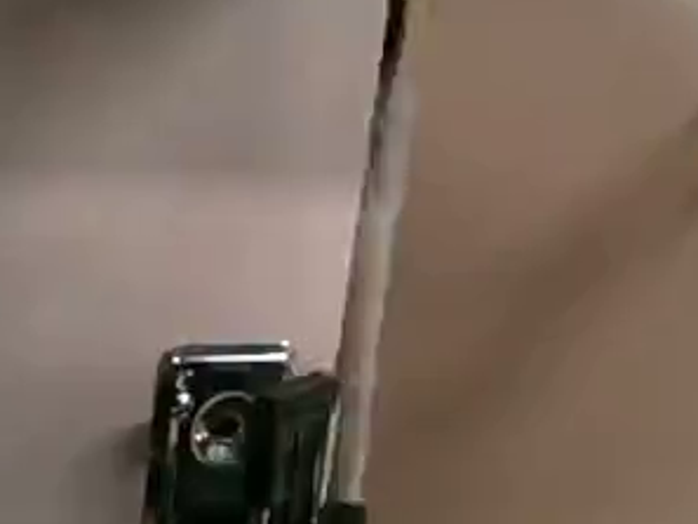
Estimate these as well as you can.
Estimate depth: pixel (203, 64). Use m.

Close to 0.123 m.

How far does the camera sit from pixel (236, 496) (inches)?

Looks like 5.0 in.

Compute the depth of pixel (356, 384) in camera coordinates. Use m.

0.146 m from the camera.

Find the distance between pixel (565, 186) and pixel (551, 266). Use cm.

Close to 3.8 cm.

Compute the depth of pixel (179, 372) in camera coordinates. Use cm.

About 12.6 cm from the camera.

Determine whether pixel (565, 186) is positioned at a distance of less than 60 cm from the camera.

yes

